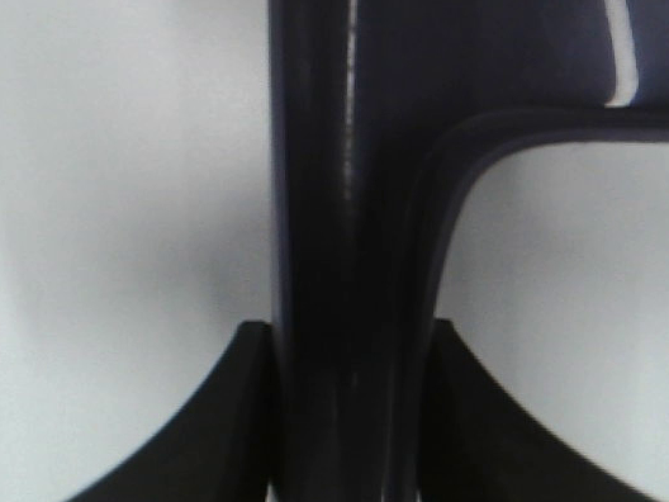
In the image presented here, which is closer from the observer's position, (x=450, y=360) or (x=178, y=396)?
(x=450, y=360)

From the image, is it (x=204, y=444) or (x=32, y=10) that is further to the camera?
(x=32, y=10)

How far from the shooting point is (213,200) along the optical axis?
128mm

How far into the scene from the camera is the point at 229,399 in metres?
0.09

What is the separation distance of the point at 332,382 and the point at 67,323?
61mm

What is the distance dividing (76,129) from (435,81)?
2.75 inches

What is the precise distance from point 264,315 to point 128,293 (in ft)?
0.10

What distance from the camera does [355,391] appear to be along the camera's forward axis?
117 millimetres

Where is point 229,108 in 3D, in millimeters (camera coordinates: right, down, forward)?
(-21, -28, 121)

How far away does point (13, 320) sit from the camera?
136mm

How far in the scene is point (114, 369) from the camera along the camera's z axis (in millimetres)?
141

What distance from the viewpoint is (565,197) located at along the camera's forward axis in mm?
129

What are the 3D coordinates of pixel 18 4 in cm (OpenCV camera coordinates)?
(-5.8, -4.5, 11.3)

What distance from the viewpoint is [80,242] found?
0.13m

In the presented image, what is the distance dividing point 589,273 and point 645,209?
0.02 metres

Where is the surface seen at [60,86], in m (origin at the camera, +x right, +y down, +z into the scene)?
(-0.052, -0.031, 0.119)

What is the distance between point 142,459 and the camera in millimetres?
77

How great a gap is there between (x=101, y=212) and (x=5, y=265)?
0.93 inches

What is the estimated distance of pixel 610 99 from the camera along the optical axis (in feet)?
0.38
